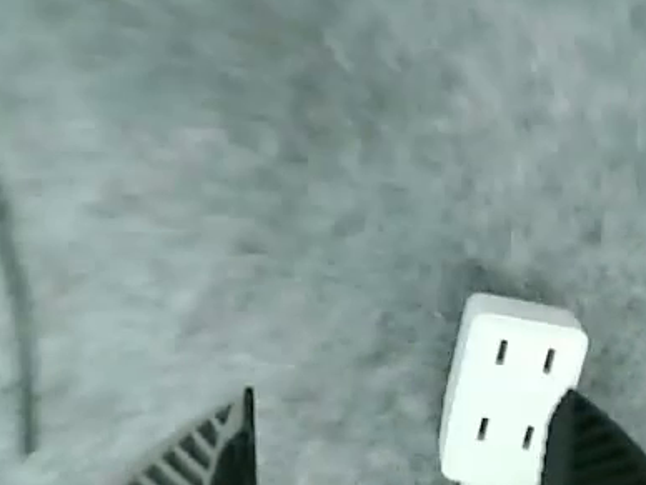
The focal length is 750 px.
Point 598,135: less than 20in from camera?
yes
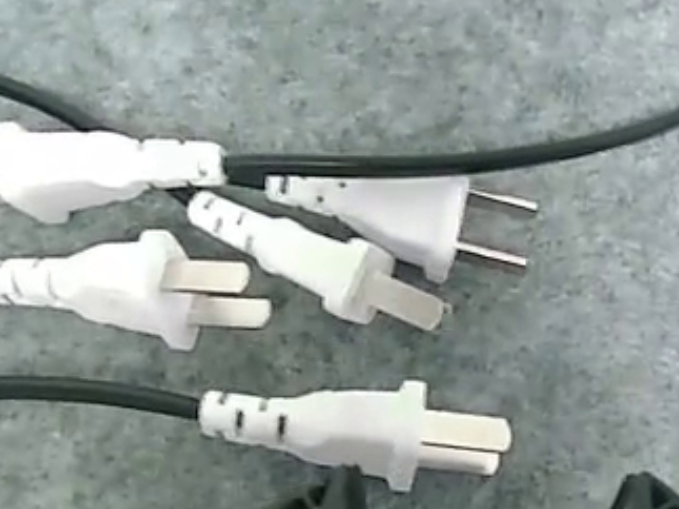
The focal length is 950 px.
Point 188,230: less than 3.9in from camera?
no
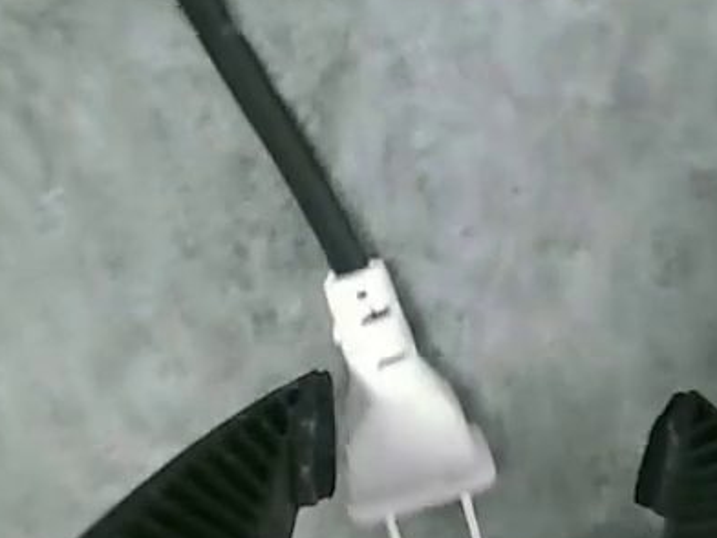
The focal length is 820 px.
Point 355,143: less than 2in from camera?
no
